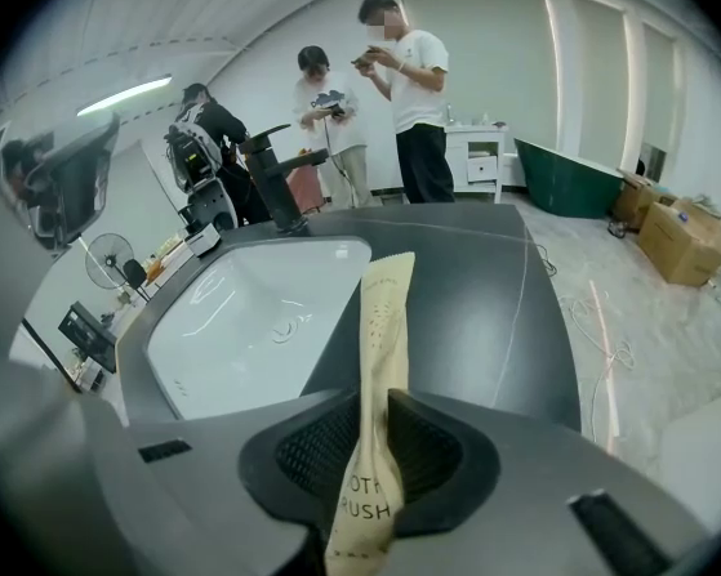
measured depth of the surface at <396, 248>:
25 centimeters
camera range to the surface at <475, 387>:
11 centimeters
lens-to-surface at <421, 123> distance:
88 centimeters
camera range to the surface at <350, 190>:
154 centimeters
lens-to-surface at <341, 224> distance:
33 centimeters
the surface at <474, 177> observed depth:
163 centimeters
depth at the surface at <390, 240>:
26 centimeters
